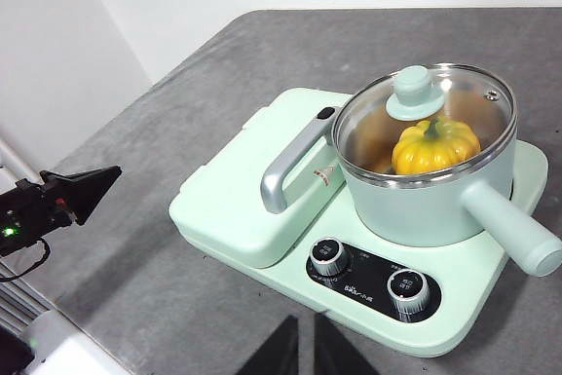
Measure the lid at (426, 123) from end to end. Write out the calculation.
Actual span: about 15.3 cm
Endpoints: (335, 143), (515, 105)
Span in pixels = sqrt((515 - 335)^2 + (143 - 105)^2) = 184 px
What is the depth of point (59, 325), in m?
0.560
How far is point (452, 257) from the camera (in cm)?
38.7
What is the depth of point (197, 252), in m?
0.570
